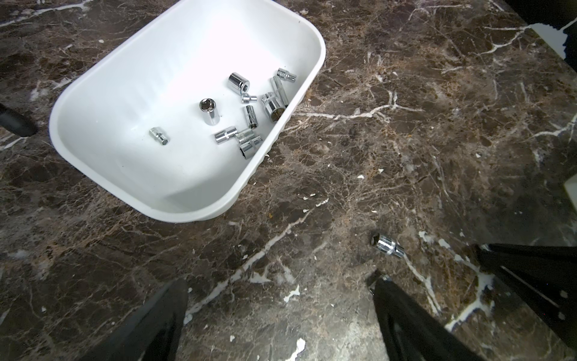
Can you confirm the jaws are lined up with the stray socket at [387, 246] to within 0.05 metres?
No.
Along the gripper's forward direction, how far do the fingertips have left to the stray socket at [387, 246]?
About 0.090 metres.
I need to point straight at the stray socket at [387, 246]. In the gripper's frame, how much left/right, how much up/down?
0.106 metres right, 0.066 metres down.
